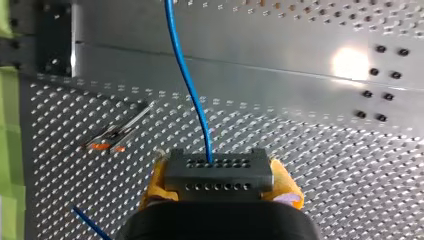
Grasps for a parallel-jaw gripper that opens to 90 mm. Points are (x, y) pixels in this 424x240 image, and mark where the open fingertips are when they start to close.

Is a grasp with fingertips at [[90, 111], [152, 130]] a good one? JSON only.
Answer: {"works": false, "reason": "misses"}

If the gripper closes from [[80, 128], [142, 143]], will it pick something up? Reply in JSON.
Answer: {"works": true}

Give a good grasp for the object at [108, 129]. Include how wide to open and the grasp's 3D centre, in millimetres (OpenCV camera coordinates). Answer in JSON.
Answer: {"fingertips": [[87, 134], [134, 140]], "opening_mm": 50, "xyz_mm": [-108, 9, 320]}

